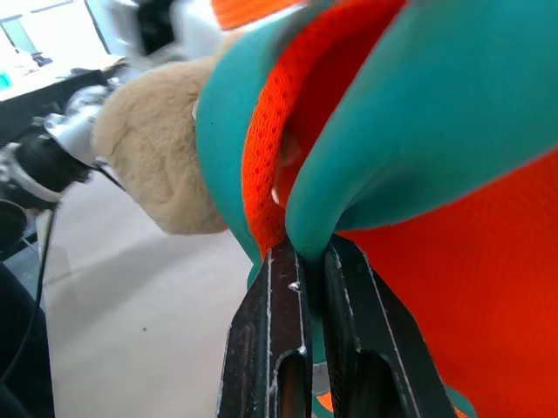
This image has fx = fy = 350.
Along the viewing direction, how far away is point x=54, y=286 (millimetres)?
406
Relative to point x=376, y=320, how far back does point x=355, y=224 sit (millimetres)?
27
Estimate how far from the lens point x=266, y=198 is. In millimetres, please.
86
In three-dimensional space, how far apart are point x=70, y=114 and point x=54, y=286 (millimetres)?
218
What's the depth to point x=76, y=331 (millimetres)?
342
